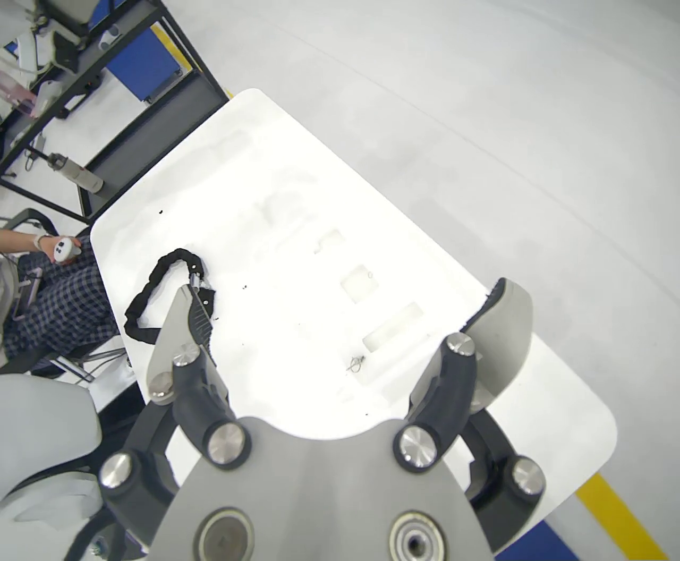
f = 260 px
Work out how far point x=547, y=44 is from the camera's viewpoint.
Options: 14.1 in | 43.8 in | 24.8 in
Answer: 43.8 in
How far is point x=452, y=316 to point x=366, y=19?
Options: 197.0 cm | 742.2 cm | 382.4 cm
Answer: 197.0 cm
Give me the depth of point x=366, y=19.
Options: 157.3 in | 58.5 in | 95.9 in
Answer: 58.5 in
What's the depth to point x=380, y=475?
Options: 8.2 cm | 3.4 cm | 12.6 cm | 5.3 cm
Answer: 5.3 cm
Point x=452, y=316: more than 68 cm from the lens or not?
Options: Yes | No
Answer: No
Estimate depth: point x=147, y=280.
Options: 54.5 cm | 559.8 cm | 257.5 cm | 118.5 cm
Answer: 54.5 cm
